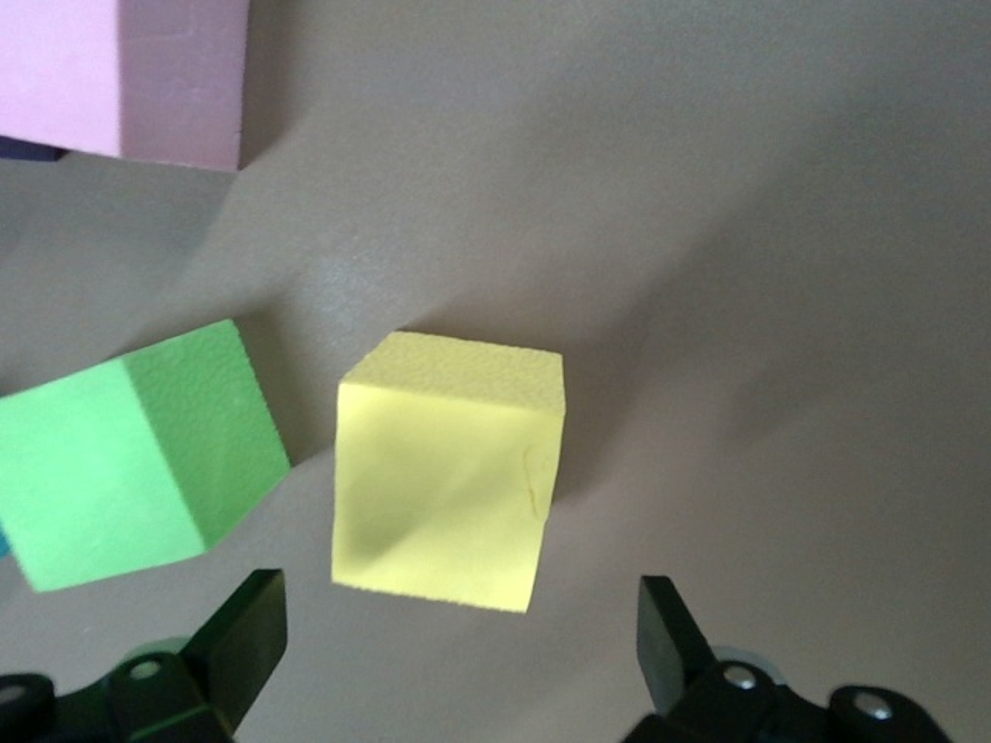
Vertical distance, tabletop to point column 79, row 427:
6.0 cm
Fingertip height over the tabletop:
6.7 cm
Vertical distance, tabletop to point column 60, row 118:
5.9 cm
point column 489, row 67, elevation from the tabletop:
0.0 cm
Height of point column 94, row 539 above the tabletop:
6.0 cm
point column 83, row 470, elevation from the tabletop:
6.0 cm
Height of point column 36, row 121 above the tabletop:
5.9 cm
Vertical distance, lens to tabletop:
20.6 cm
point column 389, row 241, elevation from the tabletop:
0.0 cm
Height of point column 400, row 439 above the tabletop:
5.9 cm
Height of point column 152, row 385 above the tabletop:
5.1 cm
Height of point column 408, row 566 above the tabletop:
5.8 cm
